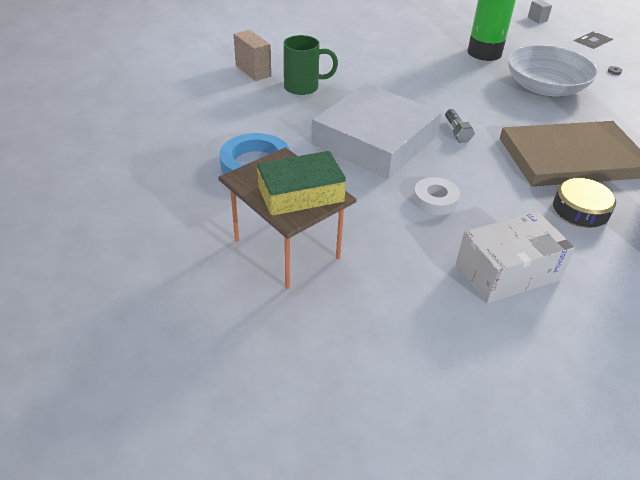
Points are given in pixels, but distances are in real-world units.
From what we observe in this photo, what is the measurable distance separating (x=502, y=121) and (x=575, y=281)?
40.8cm

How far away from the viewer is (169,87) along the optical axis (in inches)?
45.99

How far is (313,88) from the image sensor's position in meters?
1.164

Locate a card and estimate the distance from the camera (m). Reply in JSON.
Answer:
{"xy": [593, 40], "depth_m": 1.385}

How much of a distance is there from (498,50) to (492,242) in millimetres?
674

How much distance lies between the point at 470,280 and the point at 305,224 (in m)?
0.248

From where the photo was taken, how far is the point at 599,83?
1233mm

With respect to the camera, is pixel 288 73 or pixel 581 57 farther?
pixel 581 57

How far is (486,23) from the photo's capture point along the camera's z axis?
1243mm

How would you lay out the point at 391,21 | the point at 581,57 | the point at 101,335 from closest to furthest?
the point at 101,335, the point at 581,57, the point at 391,21

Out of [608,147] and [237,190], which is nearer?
[237,190]

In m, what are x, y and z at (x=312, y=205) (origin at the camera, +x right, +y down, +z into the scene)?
(-0.009, -0.043, 0.734)

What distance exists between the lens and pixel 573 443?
63.7 centimetres

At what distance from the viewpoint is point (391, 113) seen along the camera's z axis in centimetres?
102.5

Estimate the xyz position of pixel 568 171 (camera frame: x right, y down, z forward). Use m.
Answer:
(0.400, -0.110, 0.959)

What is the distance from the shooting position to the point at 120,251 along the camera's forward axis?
2.723 feet

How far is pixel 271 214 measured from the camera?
72.3cm

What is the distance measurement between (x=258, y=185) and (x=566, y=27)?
1.051 metres

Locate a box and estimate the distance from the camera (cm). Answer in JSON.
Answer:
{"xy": [572, 152], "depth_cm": 99.9}
